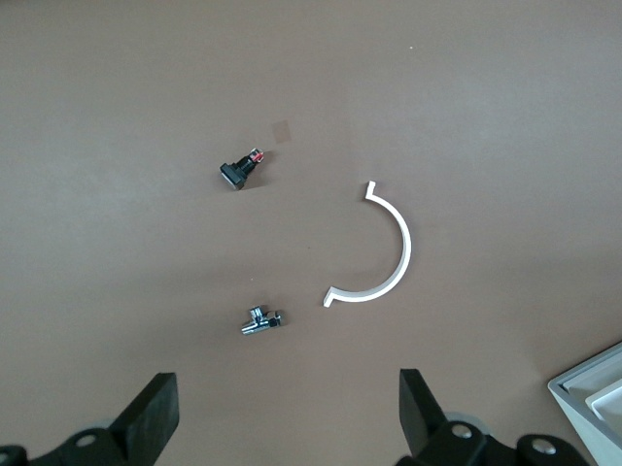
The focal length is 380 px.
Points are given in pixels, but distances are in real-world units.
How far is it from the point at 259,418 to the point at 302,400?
78 millimetres

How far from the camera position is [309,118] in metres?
0.54

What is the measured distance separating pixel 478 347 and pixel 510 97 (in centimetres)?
36.5

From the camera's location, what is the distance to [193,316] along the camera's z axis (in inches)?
22.97

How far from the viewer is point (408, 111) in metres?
0.53

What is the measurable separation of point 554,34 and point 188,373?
2.387ft

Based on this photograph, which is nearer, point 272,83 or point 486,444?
point 486,444

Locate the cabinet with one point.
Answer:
(594, 394)

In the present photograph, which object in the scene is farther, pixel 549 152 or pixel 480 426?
pixel 480 426

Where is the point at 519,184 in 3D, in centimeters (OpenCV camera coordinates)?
(29.3, -7.5, 53.5)

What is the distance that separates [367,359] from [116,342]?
15.70 inches

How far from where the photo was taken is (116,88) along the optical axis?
0.55 metres

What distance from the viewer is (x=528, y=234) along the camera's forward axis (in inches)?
21.34

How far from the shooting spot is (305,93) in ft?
1.75

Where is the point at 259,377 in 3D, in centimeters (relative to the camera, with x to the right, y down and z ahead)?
(-8.7, 22.0, 59.0)

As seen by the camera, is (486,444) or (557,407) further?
(557,407)

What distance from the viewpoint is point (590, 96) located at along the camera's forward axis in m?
0.52

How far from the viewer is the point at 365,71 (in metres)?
0.53
